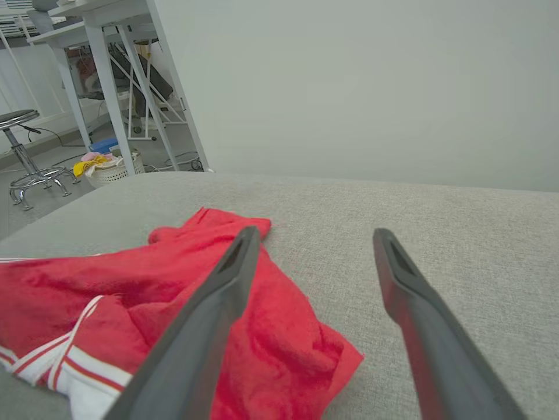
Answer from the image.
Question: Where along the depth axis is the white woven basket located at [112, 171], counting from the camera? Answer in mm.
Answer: 1478 mm

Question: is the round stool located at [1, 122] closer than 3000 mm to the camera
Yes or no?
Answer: Yes

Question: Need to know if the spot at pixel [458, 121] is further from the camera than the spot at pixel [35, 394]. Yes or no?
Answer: Yes

